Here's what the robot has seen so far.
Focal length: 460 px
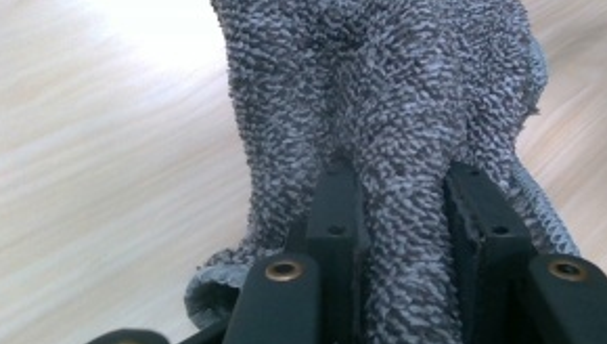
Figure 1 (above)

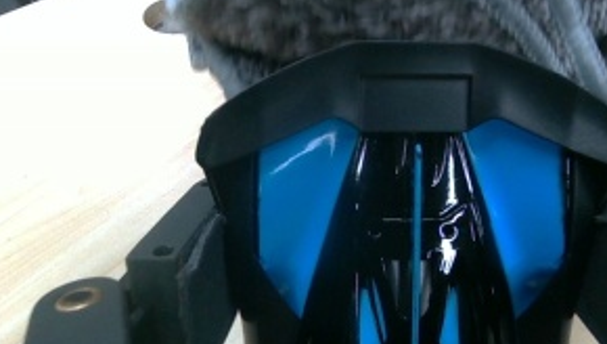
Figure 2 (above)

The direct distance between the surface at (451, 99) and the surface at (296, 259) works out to 3.3 cm.
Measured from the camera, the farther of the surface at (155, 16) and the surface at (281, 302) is the surface at (155, 16).
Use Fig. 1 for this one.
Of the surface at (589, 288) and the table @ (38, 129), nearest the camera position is the surface at (589, 288).
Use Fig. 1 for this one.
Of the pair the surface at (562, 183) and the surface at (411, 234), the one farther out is the surface at (562, 183).
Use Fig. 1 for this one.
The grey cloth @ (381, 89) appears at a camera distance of 9.7 cm.
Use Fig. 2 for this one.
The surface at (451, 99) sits 6.3 cm from the camera.
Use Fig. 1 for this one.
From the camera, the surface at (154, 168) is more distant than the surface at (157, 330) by 4.2 cm.
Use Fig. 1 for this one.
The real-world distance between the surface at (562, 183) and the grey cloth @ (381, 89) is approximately 18.7 cm.
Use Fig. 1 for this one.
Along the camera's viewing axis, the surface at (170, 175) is 22.8 cm out.
